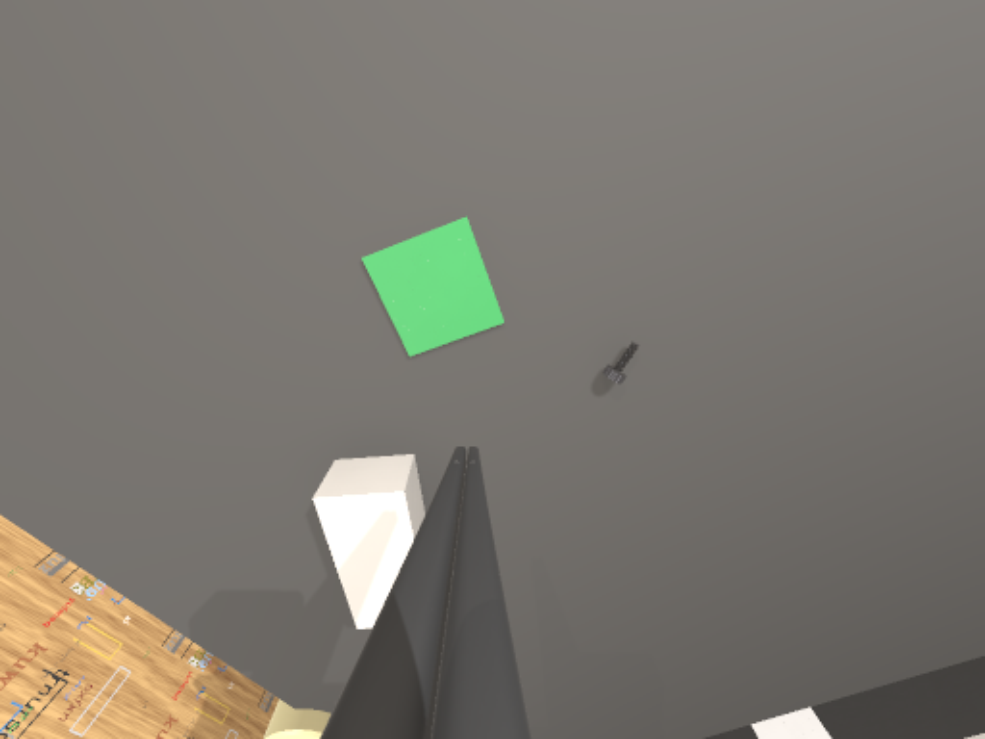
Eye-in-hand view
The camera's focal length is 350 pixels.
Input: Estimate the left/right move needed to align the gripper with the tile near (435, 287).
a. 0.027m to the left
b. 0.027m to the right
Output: a. 0.027m to the left
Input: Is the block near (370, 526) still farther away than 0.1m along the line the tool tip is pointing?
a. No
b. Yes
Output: a. No
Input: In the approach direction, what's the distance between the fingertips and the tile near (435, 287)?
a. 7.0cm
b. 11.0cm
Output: b. 11.0cm
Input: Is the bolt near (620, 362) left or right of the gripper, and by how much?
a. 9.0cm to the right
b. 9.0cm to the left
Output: a. 9.0cm to the right
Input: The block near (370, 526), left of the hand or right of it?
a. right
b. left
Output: b. left
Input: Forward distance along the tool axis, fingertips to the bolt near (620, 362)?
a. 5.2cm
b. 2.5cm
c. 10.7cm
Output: c. 10.7cm
